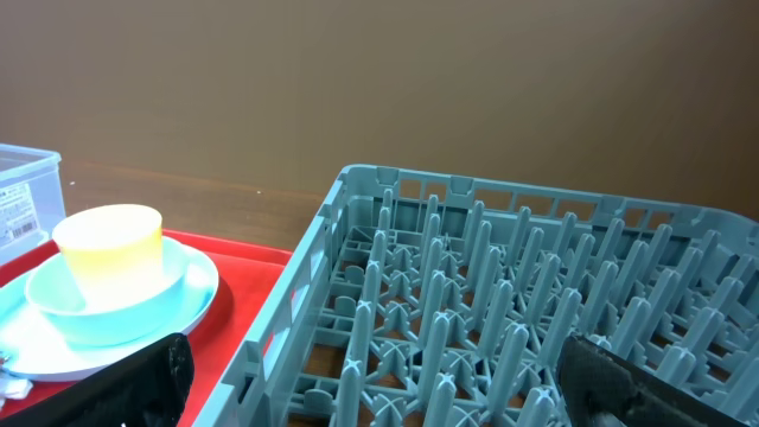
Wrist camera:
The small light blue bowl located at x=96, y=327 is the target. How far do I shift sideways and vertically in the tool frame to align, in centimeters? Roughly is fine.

In the gripper's own frame, pointing the fingers straight at the small light blue bowl located at x=96, y=327 calls for a shift of 21 cm to the left and 13 cm down.

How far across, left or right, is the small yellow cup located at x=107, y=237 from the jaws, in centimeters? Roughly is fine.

Roughly 22 cm to the left for the small yellow cup located at x=107, y=237.

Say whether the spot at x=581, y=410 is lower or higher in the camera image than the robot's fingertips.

The spot at x=581, y=410 is lower in the camera image.

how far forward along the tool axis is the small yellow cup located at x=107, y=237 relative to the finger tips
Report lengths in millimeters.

199 mm or so.

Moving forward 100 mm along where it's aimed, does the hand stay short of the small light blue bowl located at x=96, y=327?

yep

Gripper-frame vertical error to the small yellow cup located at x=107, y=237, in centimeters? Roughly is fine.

The TCP, moving up or down in the gripper's frame to center on the small yellow cup located at x=107, y=237, needs to go 8 cm down.

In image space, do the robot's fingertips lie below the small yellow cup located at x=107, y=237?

Yep.

